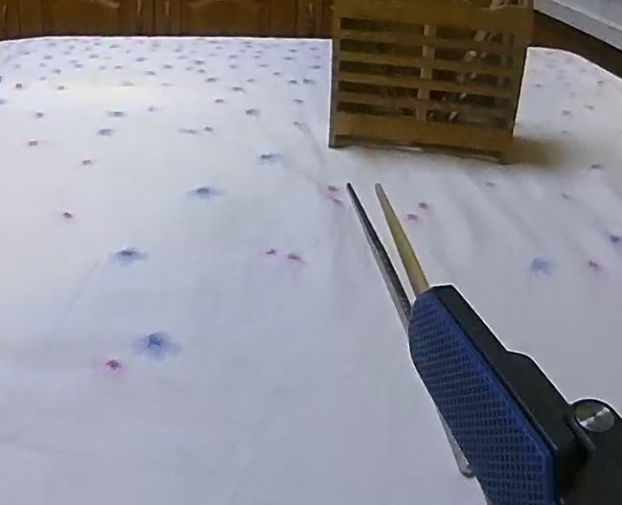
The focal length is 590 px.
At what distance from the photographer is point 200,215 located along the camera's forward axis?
0.332 m

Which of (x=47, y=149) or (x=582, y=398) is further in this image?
(x=47, y=149)

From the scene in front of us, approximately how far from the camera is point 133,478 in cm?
18.5

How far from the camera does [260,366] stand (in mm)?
238

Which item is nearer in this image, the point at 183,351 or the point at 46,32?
the point at 183,351

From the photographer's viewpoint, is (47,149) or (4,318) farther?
(47,149)

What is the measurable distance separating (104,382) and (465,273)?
185 mm

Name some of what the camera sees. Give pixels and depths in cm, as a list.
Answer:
- cloth [96, 261]: 28.3 cm

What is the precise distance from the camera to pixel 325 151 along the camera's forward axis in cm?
41.8

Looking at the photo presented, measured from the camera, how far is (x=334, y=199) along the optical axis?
1.181 feet

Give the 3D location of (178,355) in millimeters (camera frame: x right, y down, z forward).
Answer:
(-52, 43, 238)

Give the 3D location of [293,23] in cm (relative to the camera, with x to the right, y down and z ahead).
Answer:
(-3.0, -54.7, 135.6)

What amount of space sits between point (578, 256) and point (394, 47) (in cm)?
18.7

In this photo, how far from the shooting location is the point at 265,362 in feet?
0.791

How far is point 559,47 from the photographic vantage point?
0.862 m

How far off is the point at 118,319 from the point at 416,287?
0.142m

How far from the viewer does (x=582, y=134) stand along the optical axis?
481mm

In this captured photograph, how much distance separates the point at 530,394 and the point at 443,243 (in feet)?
0.812
